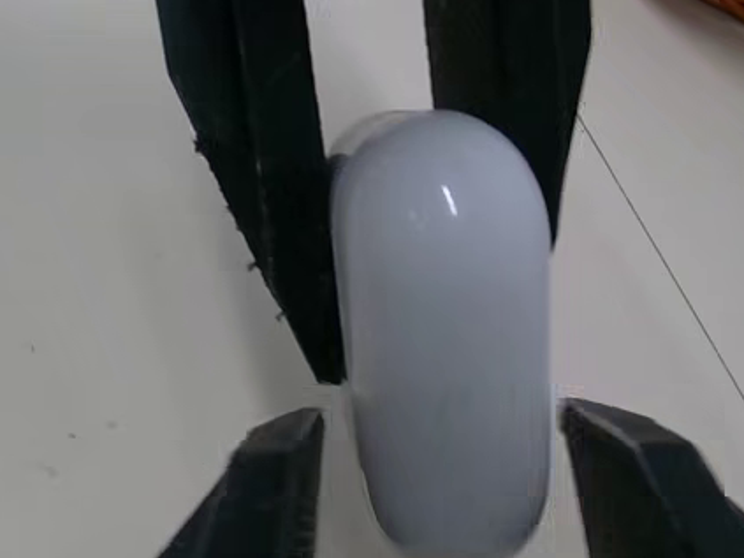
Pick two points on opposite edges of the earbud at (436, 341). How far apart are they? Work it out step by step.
Physical size ≈ 2.4 cm
Edge pixels: (344, 343), (548, 339)
Apparent size = √((548 - 344)² + (343 - 339)²) = 204 px
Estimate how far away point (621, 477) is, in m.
0.07
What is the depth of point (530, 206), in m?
0.08
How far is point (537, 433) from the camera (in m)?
0.08
